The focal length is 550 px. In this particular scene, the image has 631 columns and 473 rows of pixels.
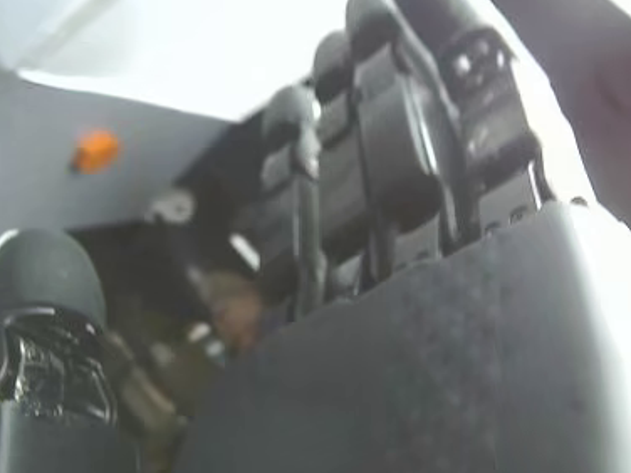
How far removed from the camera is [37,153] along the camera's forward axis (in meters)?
0.539

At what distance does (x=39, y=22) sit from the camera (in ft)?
0.535

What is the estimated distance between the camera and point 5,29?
0.166 metres

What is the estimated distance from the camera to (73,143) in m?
0.571
